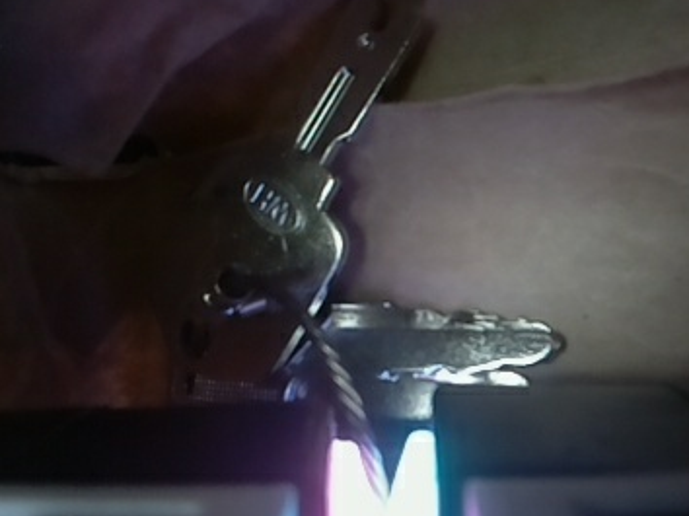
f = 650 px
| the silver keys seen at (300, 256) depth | 7.6 cm. |
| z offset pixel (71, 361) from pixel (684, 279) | 2.1 cm. |
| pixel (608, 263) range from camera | 6.4 cm. |
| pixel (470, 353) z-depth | 7.0 cm. |
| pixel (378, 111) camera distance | 7.5 cm. |
